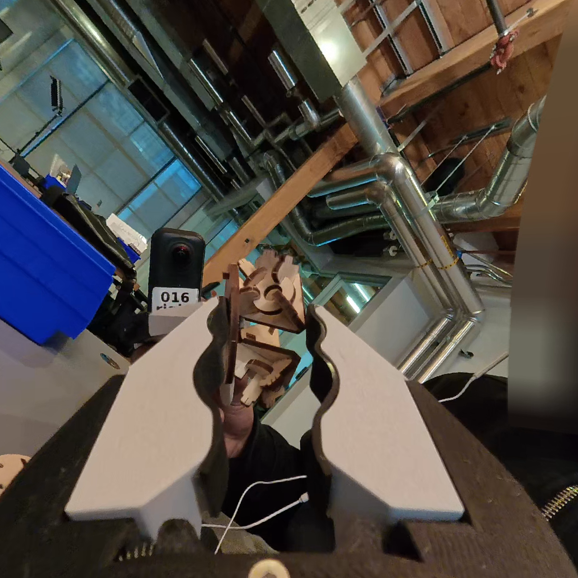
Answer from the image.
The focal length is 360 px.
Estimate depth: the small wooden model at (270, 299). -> 14 centimetres.
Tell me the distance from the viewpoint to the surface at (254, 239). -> 304 centimetres.
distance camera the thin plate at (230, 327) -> 12 centimetres.
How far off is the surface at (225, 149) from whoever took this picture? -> 528 centimetres.
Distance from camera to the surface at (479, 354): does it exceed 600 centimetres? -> No.
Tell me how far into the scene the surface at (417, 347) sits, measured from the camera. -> 331 centimetres.
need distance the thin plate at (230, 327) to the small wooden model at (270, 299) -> 3 centimetres.
